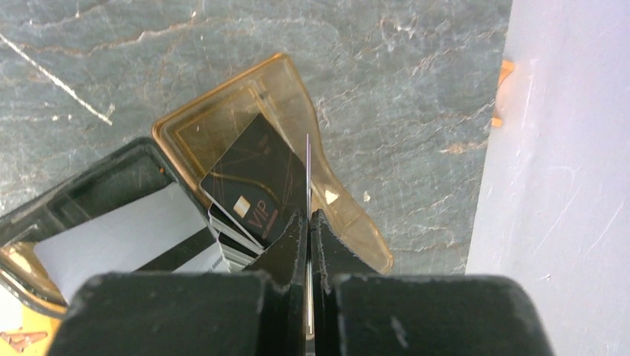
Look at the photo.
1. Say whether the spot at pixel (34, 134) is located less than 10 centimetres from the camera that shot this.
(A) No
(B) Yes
(A)
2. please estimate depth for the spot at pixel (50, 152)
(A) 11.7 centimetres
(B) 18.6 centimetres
(B)
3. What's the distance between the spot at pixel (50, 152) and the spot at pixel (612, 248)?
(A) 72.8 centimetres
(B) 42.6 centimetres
(B)
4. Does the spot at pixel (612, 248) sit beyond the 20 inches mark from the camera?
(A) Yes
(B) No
(B)
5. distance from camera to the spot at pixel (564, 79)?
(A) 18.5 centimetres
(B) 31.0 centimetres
(B)
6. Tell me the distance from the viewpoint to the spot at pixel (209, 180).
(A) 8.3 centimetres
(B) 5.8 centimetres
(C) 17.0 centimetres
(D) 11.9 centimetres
(C)
